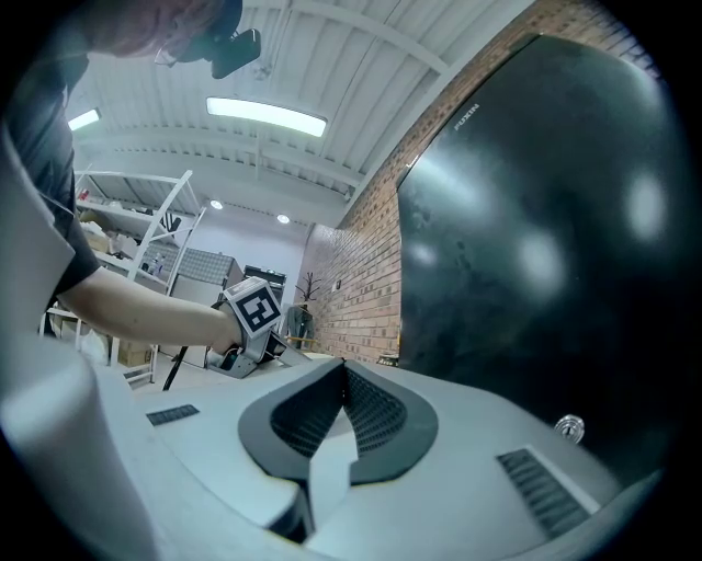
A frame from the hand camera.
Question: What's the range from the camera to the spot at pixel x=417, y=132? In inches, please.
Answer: 37.4in.

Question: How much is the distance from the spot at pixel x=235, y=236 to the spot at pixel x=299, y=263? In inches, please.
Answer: 92.4in.

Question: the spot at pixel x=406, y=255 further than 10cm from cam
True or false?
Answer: True.

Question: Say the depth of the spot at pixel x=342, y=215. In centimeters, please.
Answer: 226.5cm.

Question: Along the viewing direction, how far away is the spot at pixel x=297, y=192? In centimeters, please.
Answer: 205.3cm.

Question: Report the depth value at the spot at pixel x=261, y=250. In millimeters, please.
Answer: 4952mm.

